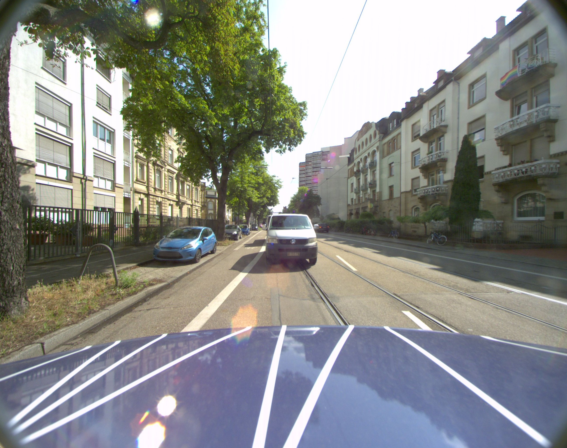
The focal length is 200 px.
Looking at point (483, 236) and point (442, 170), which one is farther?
point (442, 170)

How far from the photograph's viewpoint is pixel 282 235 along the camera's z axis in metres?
7.04

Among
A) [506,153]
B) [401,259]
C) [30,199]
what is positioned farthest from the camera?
[506,153]

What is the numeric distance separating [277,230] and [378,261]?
4551mm

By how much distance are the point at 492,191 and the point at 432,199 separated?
222 inches

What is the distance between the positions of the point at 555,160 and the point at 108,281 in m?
23.3

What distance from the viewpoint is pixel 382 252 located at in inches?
451

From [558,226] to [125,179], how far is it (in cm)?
3348

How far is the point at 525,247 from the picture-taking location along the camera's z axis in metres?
11.5

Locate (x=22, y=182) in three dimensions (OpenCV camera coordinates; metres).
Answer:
(-14.51, -2.40, 11.02)

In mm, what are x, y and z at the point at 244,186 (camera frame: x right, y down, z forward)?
(-5010, -4869, 24605)

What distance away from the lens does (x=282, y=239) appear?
678 centimetres

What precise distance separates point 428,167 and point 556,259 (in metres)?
15.8

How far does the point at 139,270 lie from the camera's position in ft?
23.4

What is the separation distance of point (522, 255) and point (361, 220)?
57.4 ft

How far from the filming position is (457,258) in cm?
981

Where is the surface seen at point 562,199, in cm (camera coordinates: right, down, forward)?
(1702, -162, 1221)

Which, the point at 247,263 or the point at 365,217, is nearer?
the point at 247,263

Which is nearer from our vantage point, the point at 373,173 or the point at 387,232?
the point at 387,232

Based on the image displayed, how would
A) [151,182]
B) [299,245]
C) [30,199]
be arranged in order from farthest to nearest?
[151,182] → [30,199] → [299,245]

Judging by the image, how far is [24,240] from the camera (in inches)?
439

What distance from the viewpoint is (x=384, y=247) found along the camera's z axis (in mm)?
13566

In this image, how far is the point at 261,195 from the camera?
30539 mm
